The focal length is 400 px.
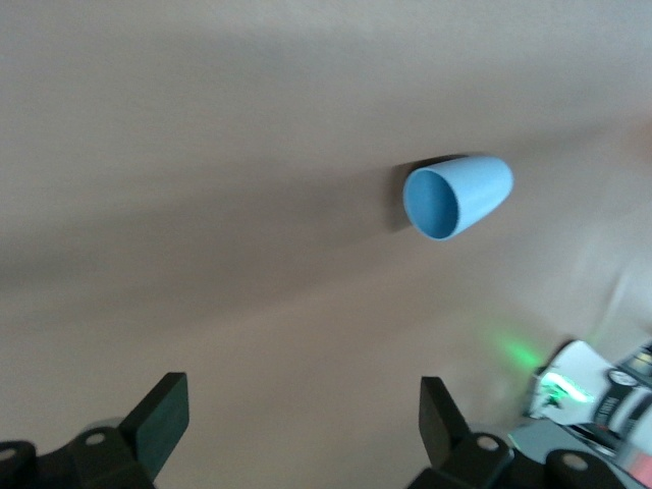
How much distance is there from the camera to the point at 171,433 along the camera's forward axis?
13.6 centimetres

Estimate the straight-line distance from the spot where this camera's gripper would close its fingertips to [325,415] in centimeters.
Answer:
40.7

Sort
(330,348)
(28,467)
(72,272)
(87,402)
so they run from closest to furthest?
(28,467) → (72,272) → (87,402) → (330,348)

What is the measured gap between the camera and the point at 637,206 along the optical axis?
78.5 cm

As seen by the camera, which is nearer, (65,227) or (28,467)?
(28,467)

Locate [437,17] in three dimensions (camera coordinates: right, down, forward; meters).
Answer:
(0.102, -0.217, 0.368)

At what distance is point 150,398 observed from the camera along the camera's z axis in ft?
0.419

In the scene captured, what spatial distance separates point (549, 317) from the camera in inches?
31.15

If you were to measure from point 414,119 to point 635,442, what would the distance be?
0.810 metres

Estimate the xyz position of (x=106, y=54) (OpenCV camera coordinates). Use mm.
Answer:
(-144, -126, 253)

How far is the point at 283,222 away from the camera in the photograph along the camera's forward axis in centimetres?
37.5

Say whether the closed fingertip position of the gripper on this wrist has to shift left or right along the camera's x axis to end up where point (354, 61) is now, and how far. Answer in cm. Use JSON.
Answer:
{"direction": "right", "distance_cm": 3.2}

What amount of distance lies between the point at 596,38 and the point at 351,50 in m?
0.373

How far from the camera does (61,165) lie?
265 millimetres

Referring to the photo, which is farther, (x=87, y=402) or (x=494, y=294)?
(x=494, y=294)

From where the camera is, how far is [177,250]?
33.3 centimetres

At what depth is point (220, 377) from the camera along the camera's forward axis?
41.4 centimetres

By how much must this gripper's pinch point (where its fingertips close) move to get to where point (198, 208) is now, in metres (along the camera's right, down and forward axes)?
(-0.098, -0.096, 0.163)

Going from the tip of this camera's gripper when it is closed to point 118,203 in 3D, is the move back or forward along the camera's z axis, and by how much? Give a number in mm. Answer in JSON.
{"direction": "forward", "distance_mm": 130}

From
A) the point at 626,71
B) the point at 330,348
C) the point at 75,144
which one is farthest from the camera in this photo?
the point at 626,71

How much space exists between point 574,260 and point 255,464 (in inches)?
25.82

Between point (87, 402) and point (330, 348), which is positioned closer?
point (87, 402)

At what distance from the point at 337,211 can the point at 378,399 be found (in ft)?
1.081

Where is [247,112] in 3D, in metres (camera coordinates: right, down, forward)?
(-0.066, -0.109, 0.315)

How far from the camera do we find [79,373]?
0.333m

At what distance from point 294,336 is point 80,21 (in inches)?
13.19

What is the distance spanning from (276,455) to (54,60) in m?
0.490
